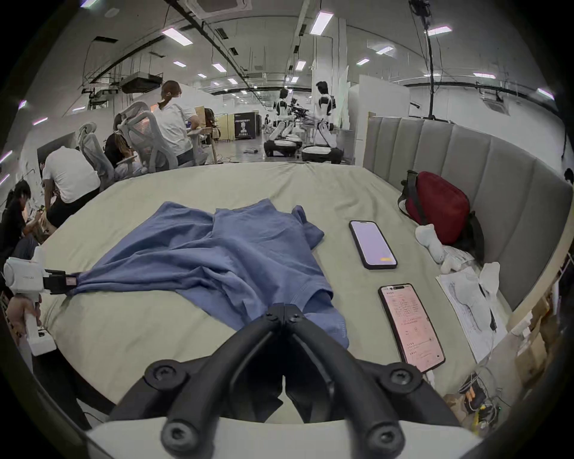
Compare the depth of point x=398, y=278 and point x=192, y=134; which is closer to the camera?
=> point x=398, y=278
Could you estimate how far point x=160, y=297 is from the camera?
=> approx. 22.3 cm
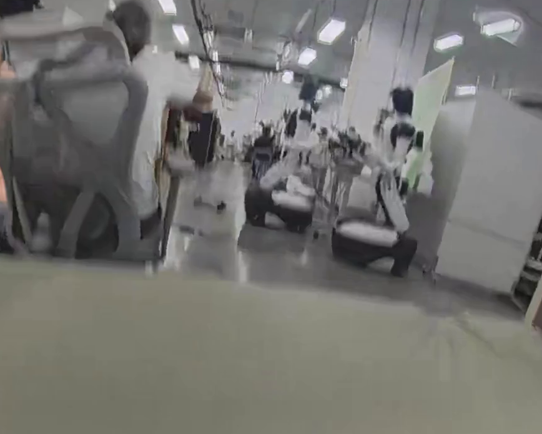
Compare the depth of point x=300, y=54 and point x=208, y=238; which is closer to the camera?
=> point x=208, y=238
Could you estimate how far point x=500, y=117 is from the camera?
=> approx. 263.0 cm
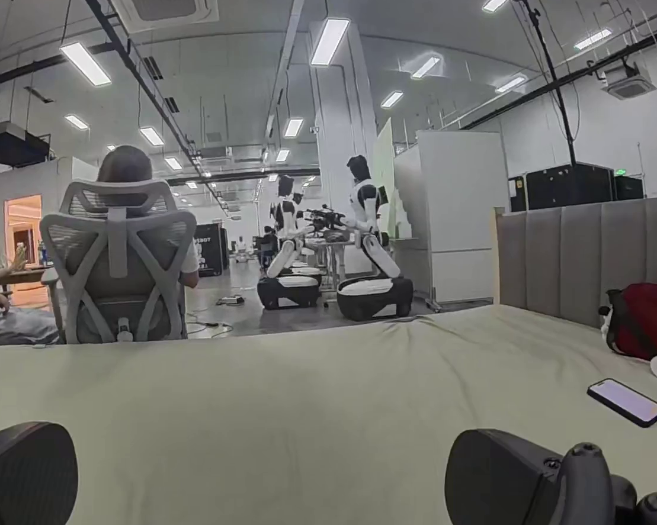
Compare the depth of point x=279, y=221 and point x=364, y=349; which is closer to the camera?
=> point x=364, y=349
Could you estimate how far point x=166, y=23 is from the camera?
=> approx. 265.6 cm
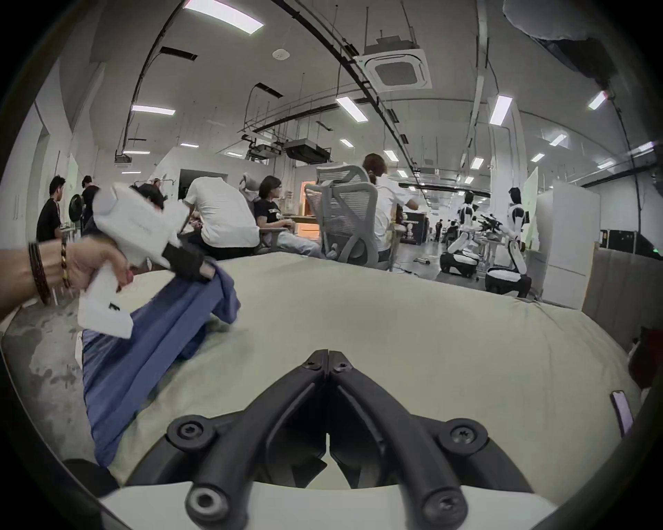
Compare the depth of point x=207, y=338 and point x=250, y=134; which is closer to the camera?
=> point x=207, y=338
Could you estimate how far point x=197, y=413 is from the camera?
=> approx. 16.8 cm
